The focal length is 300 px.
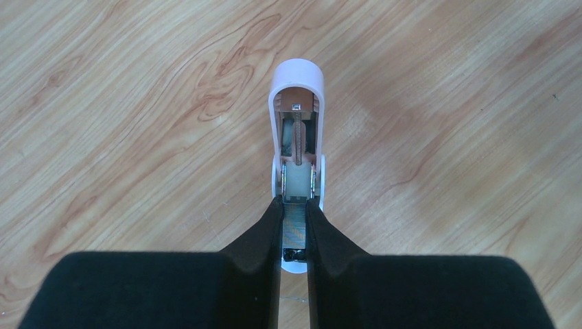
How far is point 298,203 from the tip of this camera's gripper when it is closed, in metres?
0.006

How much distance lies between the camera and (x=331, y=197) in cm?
17.5

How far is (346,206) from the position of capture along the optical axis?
6.84 inches

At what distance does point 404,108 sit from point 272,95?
0.097m

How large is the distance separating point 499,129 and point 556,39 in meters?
0.065

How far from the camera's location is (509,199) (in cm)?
17.0

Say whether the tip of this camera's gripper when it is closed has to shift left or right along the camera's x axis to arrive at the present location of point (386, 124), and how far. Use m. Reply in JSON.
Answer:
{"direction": "right", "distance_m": 0.055}

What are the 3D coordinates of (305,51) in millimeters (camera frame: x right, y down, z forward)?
(5, -72, 183)

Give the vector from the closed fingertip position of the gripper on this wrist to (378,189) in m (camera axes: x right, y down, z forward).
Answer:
(0.049, -0.006, 0.025)

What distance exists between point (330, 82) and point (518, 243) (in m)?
0.144

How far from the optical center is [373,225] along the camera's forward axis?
172 mm

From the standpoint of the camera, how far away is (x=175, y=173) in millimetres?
180

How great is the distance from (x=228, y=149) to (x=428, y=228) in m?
0.127

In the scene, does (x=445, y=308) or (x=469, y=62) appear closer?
(x=445, y=308)

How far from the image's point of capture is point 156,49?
0.613 feet

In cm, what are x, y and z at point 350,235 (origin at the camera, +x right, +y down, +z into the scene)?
(3.2, 4.0, 17.3)

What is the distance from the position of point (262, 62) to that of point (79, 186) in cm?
13.7

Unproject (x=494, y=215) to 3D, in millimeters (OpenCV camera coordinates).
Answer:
(115, 28, 170)

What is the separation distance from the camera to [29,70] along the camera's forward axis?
189 mm

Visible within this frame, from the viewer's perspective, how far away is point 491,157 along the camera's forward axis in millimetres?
172

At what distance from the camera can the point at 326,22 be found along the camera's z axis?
184mm

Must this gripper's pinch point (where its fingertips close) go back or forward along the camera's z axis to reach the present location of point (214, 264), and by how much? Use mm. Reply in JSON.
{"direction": "back", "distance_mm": 115}

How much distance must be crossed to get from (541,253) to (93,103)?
11.14 inches

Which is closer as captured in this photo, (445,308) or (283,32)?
(445,308)

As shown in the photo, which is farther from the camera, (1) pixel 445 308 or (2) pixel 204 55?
(2) pixel 204 55
